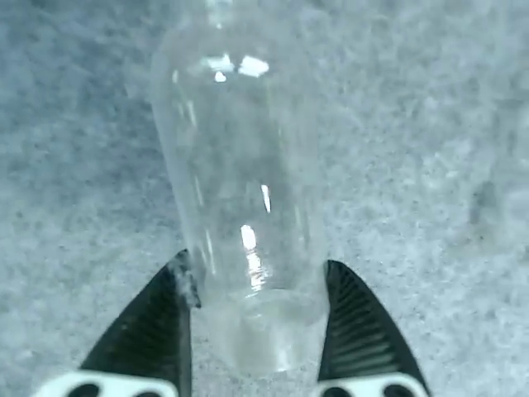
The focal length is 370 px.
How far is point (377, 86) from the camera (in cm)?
11.6
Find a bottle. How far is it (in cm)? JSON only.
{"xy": [232, 107], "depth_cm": 10.6}
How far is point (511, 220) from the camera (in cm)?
13.4
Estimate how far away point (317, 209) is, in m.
0.130
